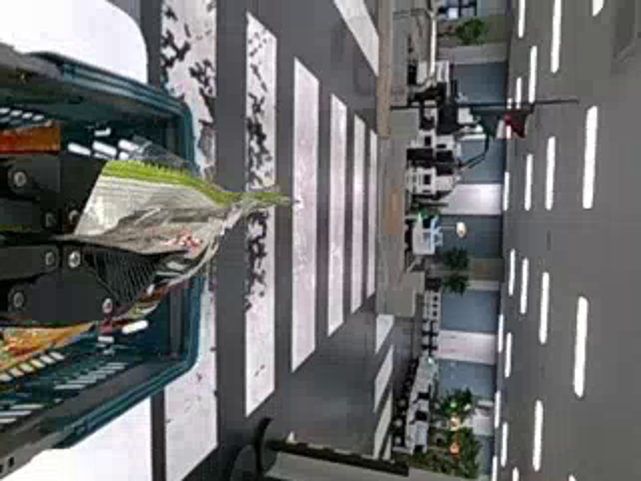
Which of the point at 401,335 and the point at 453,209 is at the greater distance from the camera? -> the point at 453,209
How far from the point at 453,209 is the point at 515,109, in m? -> about 8.25 metres
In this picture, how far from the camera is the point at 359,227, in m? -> about 5.23 metres
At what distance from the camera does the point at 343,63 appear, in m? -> about 4.24 metres
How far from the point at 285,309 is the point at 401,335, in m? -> about 7.28 metres
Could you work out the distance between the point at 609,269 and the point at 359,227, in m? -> about 2.69 metres
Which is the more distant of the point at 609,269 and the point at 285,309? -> the point at 609,269
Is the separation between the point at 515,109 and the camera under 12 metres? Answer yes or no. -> yes
